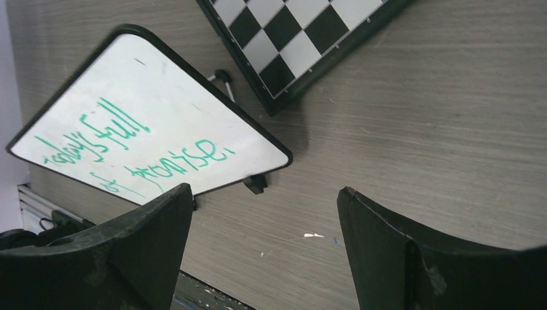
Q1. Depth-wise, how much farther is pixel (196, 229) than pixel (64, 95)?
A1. 20.9 cm

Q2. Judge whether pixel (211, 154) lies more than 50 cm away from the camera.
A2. Nope

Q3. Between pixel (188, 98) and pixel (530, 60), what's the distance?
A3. 28.3 cm

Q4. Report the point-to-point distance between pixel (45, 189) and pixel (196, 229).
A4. 54.3 cm

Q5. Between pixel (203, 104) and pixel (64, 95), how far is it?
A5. 12.6 cm

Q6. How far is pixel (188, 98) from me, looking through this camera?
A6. 24.1 cm

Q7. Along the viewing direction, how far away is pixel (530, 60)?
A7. 22.2 cm

